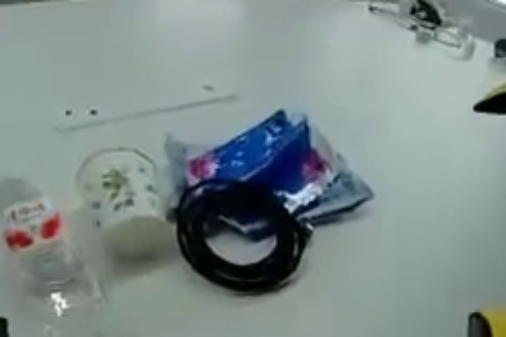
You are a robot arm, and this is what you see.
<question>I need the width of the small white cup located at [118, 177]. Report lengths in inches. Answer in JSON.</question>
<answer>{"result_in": 2.4}</answer>
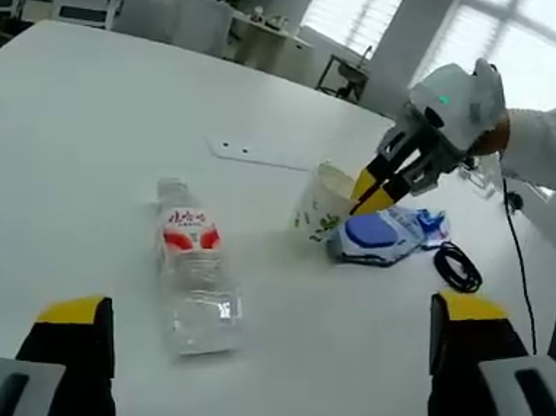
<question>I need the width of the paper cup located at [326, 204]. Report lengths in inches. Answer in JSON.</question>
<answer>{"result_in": 2.2}</answer>
